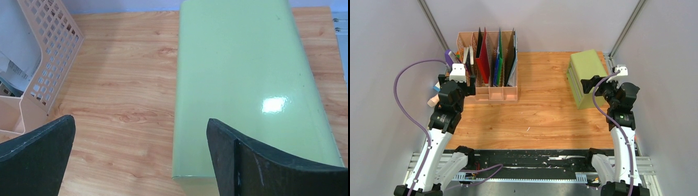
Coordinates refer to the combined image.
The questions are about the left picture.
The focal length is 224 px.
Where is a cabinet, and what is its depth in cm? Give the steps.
Location: (242, 74)
Endpoints: (175, 108), (310, 70)
Apparent size = √((310 - 175)² + (108 - 70)²) = 140 px
Real size ≈ 15.0 cm
Distance from the camera = focal length × real size / apparent size = 224 × 15.0 / 140 = 24.0 cm
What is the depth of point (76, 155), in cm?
46.3
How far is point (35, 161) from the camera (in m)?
0.098
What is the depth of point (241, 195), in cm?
9.2
